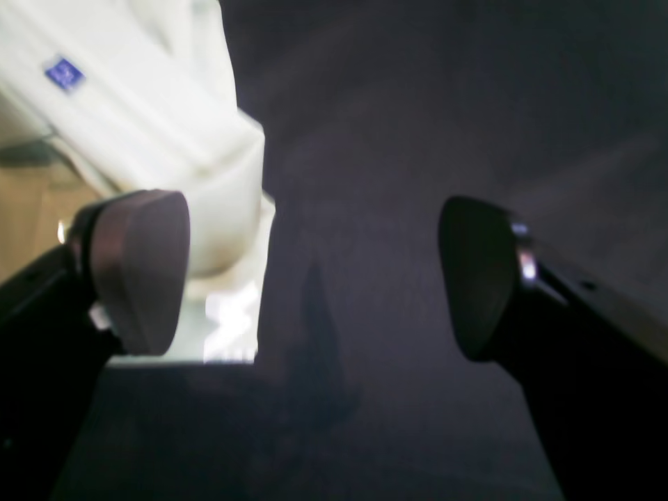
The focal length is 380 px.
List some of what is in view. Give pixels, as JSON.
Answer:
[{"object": "T-shirt", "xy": [2, 138]}]

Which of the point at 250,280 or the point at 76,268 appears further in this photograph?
the point at 250,280

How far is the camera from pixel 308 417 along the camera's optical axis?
0.791 feet

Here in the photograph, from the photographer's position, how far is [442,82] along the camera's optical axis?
25.3 cm

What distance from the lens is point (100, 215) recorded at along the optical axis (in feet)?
0.228

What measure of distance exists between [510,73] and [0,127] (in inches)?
11.50

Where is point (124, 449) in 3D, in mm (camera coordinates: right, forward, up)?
(-123, 216, -117)

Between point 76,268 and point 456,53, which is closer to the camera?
point 76,268

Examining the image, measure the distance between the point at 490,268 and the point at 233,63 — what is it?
20.2 centimetres

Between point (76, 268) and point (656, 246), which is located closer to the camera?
point (76, 268)

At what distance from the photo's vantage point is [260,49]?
0.223 metres

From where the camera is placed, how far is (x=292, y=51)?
0.228 m

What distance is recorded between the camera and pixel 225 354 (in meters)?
0.225

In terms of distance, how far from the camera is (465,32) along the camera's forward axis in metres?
0.256

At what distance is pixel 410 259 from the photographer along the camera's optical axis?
0.831 ft

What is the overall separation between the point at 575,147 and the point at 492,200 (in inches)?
2.98

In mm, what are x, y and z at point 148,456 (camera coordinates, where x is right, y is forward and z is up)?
(-111, 219, -122)

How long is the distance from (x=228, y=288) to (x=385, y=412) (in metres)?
0.132
